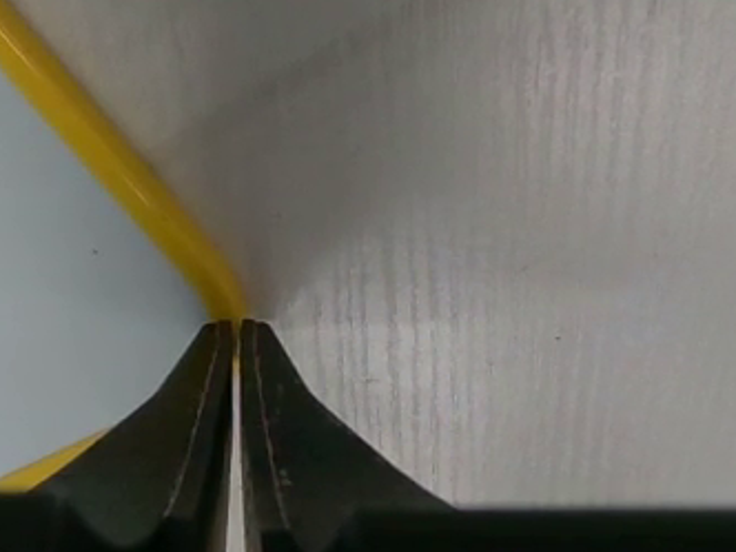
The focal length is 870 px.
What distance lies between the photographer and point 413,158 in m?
0.133

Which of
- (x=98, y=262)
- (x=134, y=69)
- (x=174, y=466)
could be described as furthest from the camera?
(x=98, y=262)

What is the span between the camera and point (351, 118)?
12.9 cm

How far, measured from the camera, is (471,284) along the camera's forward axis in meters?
0.146

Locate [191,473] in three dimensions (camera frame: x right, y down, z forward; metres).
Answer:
(-0.018, 0.020, 0.088)

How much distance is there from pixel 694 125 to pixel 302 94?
0.056 metres

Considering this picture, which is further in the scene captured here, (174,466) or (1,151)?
(1,151)

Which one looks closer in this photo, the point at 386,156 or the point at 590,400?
the point at 386,156

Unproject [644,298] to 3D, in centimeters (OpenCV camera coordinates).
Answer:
(4.4, 0.3, 14.6)

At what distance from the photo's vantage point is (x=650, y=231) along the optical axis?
13.9cm

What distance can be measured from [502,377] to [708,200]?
0.045 metres

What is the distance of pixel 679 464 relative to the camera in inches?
6.60

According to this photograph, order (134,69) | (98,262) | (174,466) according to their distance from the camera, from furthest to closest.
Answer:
(98,262)
(134,69)
(174,466)

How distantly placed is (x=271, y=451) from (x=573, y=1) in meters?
0.072

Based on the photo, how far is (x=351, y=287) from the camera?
147 mm

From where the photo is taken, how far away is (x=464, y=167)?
0.438 ft

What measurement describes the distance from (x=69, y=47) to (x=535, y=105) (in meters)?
0.069

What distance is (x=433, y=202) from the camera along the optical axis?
0.450 feet

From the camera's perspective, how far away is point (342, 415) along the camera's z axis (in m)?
0.165

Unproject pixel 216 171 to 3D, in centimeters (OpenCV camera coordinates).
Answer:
(-2.4, -1.7, 13.5)

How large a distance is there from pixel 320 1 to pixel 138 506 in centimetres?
7.5

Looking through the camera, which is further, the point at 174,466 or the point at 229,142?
the point at 229,142

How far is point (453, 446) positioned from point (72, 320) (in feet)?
0.247
